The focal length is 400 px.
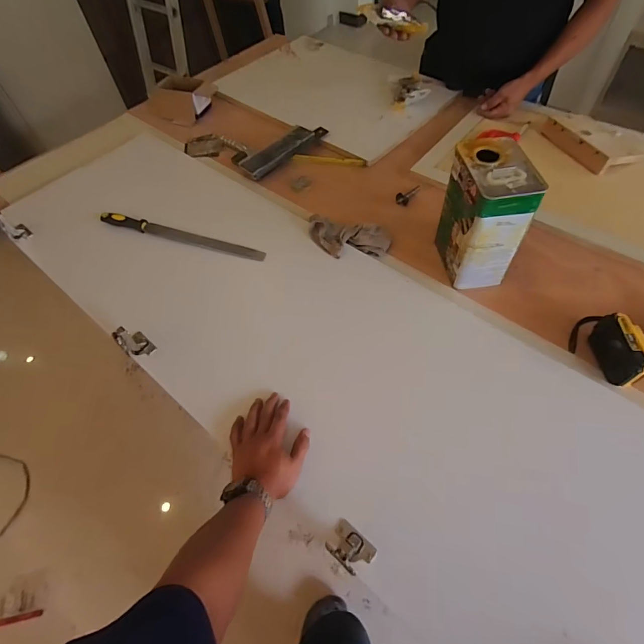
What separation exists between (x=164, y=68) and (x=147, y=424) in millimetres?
1932

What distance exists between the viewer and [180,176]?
1.021 meters

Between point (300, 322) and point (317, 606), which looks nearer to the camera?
point (300, 322)

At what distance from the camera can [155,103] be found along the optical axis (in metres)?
1.225

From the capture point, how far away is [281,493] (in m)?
0.560

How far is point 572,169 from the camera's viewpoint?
3.170ft

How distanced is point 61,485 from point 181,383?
3.420 feet

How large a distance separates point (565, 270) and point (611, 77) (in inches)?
80.87

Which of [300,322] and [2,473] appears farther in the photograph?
[2,473]

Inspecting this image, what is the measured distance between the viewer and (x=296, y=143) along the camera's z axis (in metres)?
1.044

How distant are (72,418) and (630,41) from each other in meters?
3.133

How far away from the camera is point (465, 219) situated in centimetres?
70.1

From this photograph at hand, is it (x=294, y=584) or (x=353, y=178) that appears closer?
(x=353, y=178)

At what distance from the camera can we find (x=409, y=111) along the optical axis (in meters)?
1.155

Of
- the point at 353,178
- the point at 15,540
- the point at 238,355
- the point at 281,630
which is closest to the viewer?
the point at 238,355

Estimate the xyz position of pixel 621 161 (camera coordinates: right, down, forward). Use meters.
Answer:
(0.709, -0.381, 0.936)

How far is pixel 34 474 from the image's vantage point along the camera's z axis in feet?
4.583

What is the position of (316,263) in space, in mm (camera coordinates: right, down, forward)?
(-11, -125, 843)

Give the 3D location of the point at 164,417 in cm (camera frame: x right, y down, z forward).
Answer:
(-65.8, 39.8, 164.6)

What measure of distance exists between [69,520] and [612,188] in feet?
6.275

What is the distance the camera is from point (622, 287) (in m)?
0.770

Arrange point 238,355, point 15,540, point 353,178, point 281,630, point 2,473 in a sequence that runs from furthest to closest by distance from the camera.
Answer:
point 2,473, point 15,540, point 281,630, point 353,178, point 238,355

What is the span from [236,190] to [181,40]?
4.902 feet
